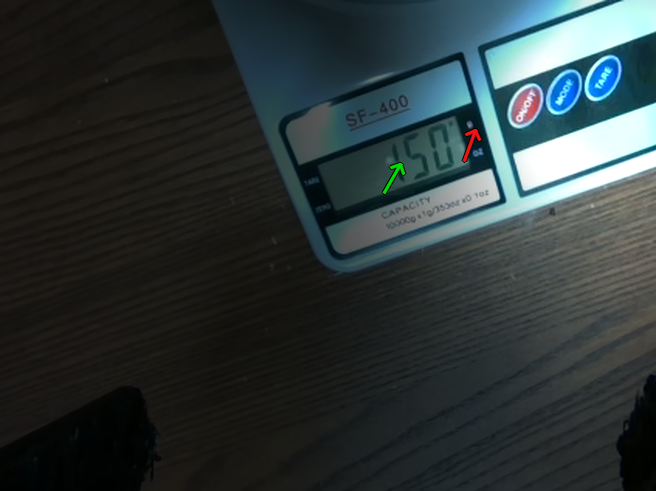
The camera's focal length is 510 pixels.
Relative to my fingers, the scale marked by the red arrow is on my right.
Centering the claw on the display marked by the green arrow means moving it 1 millimeter to the right and 16 millimeters up.
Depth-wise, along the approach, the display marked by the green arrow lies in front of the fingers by 104 millimeters.
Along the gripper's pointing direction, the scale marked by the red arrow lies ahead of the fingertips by 108 millimeters.
